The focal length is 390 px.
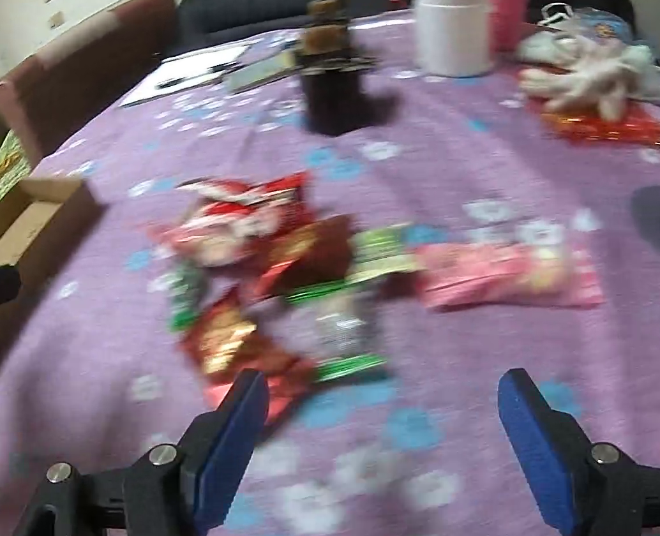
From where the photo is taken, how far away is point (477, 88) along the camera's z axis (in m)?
0.353

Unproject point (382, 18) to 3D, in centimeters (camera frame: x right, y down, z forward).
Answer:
(5.2, -29.5, 39.4)

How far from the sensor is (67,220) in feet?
0.994

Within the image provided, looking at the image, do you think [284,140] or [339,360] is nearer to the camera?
[339,360]

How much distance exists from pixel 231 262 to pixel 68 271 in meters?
0.182

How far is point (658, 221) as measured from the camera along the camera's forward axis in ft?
0.645

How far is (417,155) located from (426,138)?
0.079 feet

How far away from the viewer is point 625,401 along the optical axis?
0.134 metres

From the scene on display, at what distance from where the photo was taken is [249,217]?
10.03 inches

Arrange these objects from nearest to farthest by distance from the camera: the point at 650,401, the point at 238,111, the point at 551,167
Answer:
1. the point at 650,401
2. the point at 551,167
3. the point at 238,111

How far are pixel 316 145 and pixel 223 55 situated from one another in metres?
0.435

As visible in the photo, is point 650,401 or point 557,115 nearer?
point 650,401

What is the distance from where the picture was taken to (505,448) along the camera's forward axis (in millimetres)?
139

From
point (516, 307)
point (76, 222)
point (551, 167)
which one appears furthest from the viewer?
point (76, 222)

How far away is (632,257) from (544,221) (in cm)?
6.2

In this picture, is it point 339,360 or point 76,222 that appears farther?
point 76,222

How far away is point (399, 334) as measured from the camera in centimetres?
19.0

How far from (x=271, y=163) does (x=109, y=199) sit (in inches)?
7.06

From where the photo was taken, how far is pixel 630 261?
0.598 feet

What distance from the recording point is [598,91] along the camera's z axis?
268mm

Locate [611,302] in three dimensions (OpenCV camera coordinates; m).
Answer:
(0.144, 0.018, 0.164)

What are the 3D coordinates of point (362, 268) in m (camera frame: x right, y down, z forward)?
(0.017, 0.000, 0.200)

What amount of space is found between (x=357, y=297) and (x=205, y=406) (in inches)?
3.78
